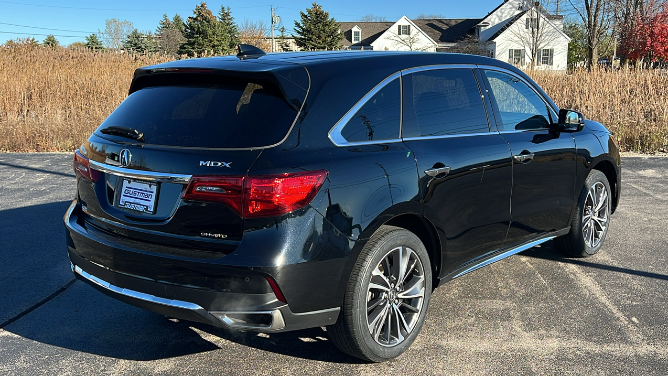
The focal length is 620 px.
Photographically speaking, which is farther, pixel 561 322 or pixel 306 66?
pixel 561 322

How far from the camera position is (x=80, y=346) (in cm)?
376

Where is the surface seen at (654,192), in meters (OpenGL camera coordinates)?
(4.43, -0.07, -8.42)

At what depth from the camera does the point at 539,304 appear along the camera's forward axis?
173 inches

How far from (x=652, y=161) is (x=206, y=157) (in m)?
10.4

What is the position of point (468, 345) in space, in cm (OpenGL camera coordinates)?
(82, -97, -373)

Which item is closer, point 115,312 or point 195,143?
point 195,143

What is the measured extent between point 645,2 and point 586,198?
106ft

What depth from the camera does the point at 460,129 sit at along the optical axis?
3971 millimetres

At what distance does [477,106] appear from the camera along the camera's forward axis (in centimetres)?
419

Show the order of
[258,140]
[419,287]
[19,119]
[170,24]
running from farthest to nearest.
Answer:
[170,24] > [19,119] > [419,287] > [258,140]

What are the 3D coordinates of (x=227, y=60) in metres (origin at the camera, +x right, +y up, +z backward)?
(-0.62, 0.75, -3.62)

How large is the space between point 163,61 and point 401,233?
15602mm

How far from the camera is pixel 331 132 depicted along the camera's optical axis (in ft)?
10.4

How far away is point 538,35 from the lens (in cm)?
4078

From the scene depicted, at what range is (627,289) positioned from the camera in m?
4.69

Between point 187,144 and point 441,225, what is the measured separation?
1555 mm

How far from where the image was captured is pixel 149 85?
3.69 metres

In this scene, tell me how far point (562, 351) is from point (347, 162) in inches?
69.8

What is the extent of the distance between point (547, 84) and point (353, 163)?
13756 mm

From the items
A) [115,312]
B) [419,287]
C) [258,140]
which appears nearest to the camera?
[258,140]

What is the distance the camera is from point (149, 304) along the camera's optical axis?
315 cm

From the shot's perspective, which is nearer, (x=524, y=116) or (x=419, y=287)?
(x=419, y=287)
